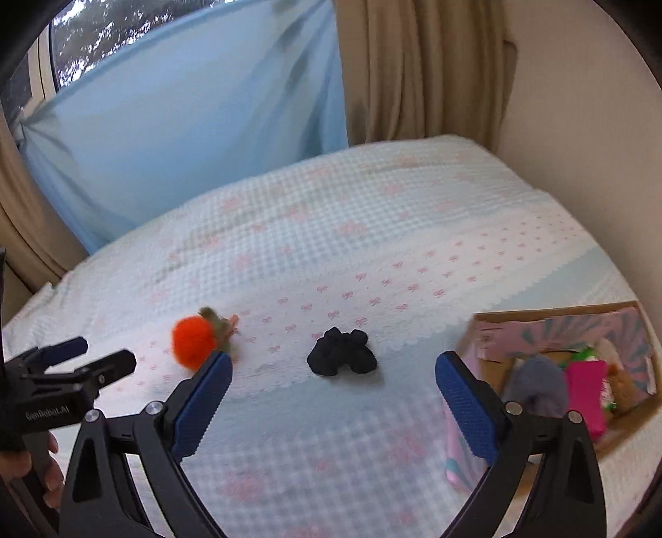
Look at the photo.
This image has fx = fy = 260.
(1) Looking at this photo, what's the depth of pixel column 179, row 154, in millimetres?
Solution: Around 628 mm.
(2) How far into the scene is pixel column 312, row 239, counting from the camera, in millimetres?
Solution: About 401 mm.
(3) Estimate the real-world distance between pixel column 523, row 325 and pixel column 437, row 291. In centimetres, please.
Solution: Roughly 13.5 cm.
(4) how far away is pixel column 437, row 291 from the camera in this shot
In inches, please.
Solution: It's about 12.4 in away.
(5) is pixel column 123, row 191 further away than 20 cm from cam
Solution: Yes.
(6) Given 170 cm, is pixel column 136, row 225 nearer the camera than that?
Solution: Yes.
